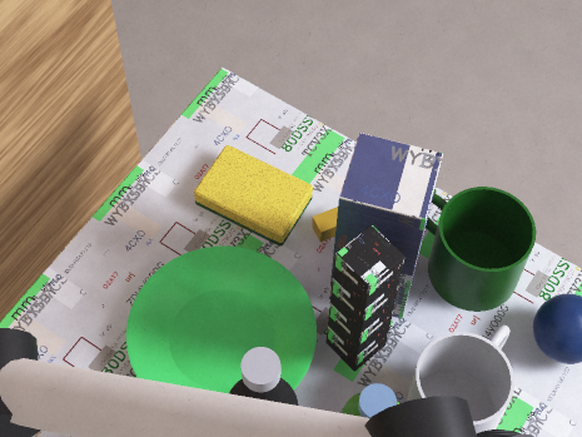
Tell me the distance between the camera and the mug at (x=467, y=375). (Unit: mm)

1092

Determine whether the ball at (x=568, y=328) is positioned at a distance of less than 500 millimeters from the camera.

No.

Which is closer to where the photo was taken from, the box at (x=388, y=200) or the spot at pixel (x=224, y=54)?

box at (x=388, y=200)

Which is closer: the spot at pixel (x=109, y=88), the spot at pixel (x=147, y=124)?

spot at pixel (x=109, y=88)

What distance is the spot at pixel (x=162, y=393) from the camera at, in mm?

726

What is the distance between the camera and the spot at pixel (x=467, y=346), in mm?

1039

